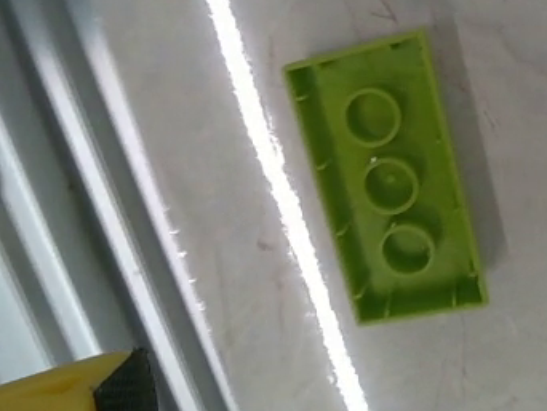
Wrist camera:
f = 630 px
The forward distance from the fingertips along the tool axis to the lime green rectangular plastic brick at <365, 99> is 6 centimetres.
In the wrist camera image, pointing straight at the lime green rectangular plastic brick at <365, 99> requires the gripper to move up.
